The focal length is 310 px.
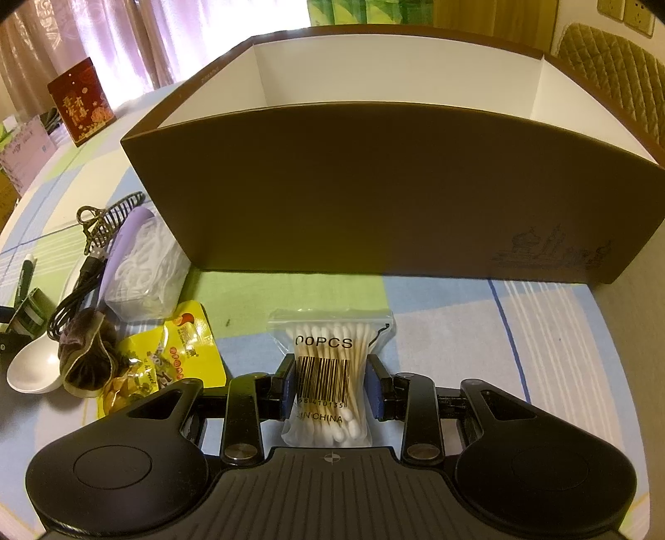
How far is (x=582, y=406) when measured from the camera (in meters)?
0.138

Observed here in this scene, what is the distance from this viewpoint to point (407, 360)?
0.172m

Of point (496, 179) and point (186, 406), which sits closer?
point (186, 406)

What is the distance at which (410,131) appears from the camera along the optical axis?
0.116 m

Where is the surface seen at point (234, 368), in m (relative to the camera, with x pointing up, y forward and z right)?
(-0.049, 0.178, -0.059)

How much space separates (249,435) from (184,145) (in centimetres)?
13.4

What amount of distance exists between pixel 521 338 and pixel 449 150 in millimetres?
126

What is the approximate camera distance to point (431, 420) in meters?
0.069

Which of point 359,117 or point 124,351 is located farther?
point 124,351

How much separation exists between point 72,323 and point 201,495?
0.191 meters

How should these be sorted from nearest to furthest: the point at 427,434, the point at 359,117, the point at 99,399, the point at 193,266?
1. the point at 427,434
2. the point at 359,117
3. the point at 99,399
4. the point at 193,266

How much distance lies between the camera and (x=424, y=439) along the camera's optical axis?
0.202 ft

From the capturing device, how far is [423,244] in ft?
0.574

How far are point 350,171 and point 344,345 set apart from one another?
81 mm

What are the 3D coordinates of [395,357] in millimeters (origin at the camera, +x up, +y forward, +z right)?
(-40, 174, 37)

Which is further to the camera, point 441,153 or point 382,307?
point 382,307

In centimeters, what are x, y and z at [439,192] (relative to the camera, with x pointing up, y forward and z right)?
(4.7, 14.1, 5.3)

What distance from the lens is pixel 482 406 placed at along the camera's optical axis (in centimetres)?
7.1

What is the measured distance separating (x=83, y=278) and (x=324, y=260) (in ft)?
0.698

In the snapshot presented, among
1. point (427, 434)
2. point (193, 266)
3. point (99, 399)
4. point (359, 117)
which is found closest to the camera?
point (427, 434)

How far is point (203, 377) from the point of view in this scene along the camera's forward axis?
6.80 inches

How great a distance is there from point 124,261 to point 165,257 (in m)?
0.045

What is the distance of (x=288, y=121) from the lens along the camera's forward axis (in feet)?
0.386
